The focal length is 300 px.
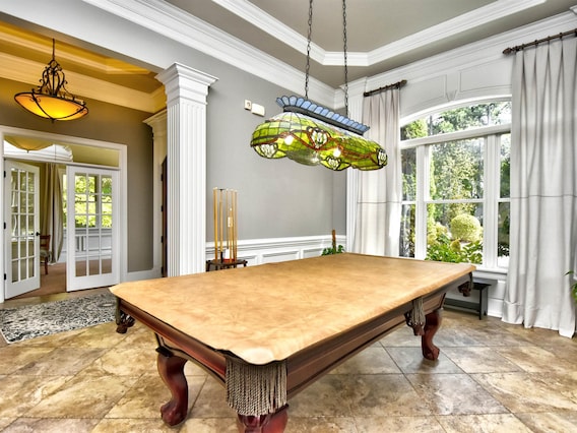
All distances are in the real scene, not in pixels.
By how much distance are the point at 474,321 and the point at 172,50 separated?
432 cm

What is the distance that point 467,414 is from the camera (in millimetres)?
1714

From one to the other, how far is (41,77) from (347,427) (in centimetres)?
547

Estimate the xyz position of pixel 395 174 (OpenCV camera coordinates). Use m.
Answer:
(1.48, -0.58, 4.14)

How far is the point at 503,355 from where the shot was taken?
2.47 meters

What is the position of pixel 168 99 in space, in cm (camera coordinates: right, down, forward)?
(-130, -126, 326)

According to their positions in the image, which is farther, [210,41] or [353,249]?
[353,249]

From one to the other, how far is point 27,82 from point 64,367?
402 cm

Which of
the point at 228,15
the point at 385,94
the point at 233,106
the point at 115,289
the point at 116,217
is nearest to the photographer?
the point at 115,289

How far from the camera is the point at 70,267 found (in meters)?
4.60

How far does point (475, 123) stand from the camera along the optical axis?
3.67 m

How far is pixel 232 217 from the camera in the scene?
341 centimetres

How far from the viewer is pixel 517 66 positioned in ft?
10.5

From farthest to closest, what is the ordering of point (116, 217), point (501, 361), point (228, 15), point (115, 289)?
point (116, 217) > point (228, 15) > point (501, 361) > point (115, 289)

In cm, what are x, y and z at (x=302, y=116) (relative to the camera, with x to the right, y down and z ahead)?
(9, -65, 195)

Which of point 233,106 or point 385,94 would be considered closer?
point 233,106

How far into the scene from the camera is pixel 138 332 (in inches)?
117

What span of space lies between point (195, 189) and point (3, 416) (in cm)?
212

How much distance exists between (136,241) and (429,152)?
4.88 metres

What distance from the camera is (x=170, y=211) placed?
3168mm

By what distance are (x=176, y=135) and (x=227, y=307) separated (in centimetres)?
240

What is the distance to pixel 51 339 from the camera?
2.77m

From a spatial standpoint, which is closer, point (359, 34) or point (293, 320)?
point (293, 320)
